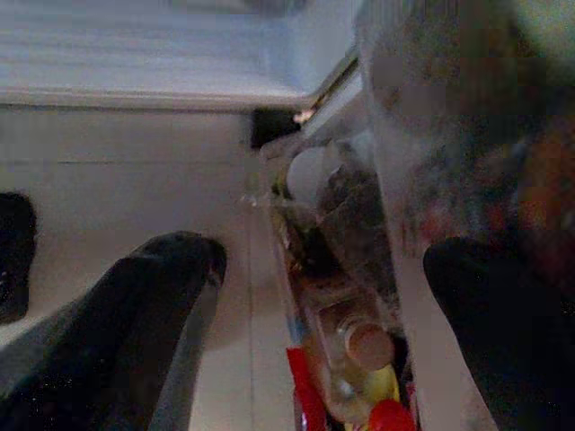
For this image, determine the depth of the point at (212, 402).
0.604 m
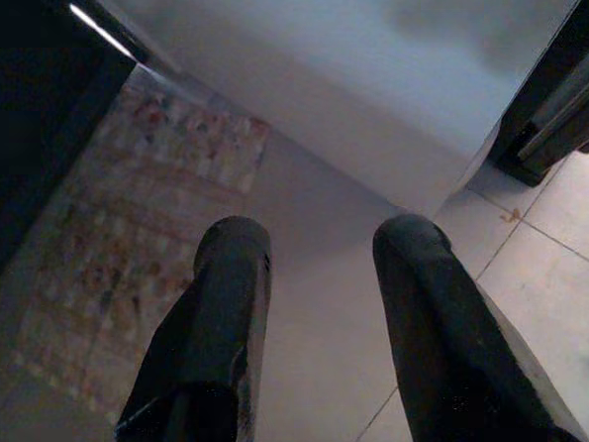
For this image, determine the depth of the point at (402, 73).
0.198 m
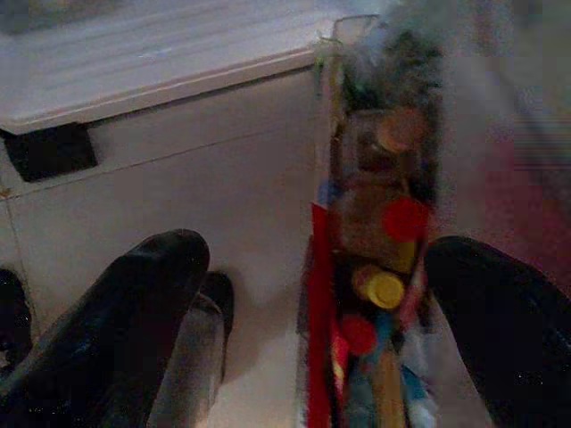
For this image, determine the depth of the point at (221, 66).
0.596 m
